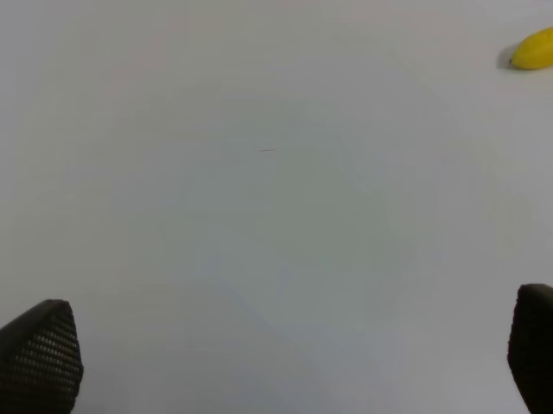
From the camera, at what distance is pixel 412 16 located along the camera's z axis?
0.565m

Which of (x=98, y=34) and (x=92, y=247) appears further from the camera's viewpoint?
(x=98, y=34)

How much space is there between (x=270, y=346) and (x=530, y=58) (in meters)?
0.359

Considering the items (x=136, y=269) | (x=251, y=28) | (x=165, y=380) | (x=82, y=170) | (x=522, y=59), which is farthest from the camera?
(x=251, y=28)

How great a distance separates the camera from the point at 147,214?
1.384 feet

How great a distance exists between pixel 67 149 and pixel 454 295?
1.107 ft

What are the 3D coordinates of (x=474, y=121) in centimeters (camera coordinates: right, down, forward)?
(17.9, -8.0, 48.5)

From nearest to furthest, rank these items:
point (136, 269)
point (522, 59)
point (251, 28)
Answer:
point (136, 269), point (522, 59), point (251, 28)

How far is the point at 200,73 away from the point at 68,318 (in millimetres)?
423

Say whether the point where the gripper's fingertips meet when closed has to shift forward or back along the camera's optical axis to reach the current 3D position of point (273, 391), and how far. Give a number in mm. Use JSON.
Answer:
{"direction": "forward", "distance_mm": 230}

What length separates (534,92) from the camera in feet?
1.663

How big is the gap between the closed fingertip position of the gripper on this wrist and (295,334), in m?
0.259

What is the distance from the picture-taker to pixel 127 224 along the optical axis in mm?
416

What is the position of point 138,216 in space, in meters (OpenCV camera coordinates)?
(-0.112, 0.006, 0.421)

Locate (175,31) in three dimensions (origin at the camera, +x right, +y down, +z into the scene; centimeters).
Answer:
(-10.6, -18.1, 54.2)

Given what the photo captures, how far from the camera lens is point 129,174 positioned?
0.443 meters

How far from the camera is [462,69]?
0.523 meters

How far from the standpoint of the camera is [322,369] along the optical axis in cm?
35.8

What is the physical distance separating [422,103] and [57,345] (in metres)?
0.444

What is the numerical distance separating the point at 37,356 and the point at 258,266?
0.300 m

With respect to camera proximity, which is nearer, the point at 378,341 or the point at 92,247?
the point at 378,341

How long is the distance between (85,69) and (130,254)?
21.2 centimetres

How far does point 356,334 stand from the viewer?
372mm

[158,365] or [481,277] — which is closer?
[158,365]

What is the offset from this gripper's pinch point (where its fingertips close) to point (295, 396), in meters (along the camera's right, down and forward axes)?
(0.007, 0.096, 0.228)

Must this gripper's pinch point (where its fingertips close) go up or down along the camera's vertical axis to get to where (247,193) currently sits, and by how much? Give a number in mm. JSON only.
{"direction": "up", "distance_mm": 40}

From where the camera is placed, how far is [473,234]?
41.9 cm
